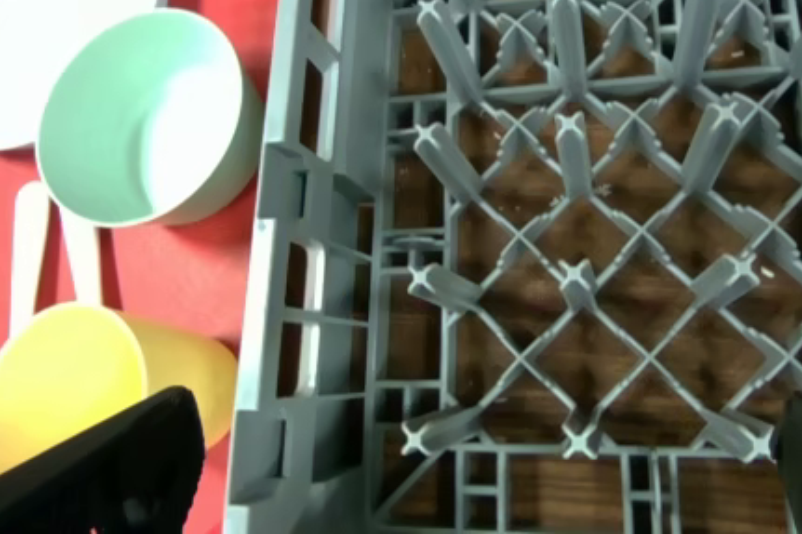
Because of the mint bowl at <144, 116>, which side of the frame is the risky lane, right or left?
left
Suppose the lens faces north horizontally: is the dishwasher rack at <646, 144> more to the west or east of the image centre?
east
